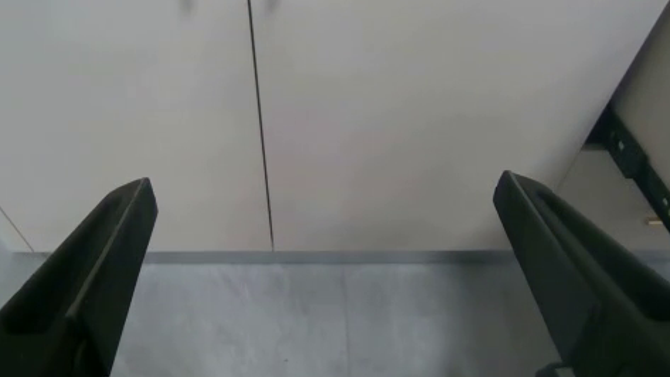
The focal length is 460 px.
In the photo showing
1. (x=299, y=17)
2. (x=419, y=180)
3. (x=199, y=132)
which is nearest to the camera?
(x=299, y=17)

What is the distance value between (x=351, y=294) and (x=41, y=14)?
1.941 feet

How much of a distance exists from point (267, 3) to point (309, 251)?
447mm

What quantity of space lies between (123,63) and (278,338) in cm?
46.9

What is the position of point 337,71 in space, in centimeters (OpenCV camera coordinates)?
(0.2, -12.4, 50.2)

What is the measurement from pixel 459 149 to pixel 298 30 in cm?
25.7

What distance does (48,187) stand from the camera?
1.931ft

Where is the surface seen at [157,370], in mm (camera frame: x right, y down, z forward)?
(-272, 279, 677)

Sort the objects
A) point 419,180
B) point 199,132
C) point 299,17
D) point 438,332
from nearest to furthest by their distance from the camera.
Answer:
point 299,17
point 199,132
point 419,180
point 438,332

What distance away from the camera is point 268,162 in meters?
0.590

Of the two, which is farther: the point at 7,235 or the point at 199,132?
the point at 7,235

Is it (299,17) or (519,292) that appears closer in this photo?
(299,17)

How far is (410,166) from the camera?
612mm

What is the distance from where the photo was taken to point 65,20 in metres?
0.433

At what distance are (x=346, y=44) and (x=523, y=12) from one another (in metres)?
0.172

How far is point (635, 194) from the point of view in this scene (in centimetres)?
67.1

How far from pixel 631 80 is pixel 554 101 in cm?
8.7

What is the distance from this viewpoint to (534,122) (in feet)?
1.888

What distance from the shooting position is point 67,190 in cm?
59.6

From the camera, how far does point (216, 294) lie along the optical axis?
2.532 feet

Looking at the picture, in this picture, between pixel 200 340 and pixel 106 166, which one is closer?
pixel 106 166

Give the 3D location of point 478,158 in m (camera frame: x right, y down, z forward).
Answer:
(0.180, -0.038, 0.611)

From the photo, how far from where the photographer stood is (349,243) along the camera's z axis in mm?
725
